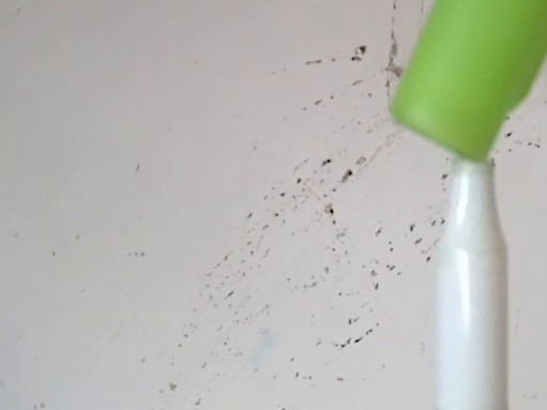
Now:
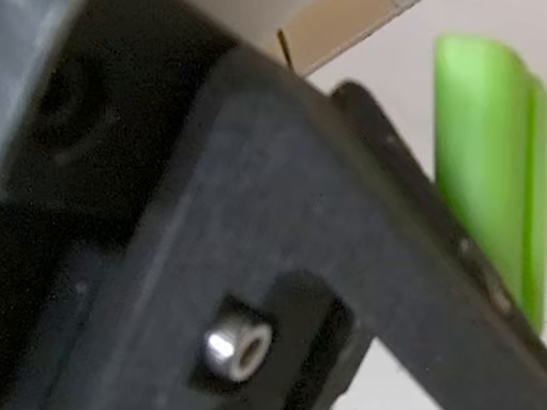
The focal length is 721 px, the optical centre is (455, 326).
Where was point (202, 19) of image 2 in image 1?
moved
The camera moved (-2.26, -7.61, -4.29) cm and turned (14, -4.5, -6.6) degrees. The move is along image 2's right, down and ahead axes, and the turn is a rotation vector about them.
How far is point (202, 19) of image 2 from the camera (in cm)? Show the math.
Match in image 1: it moved, so can't triangulate
Depth by eye: about 6.3 cm
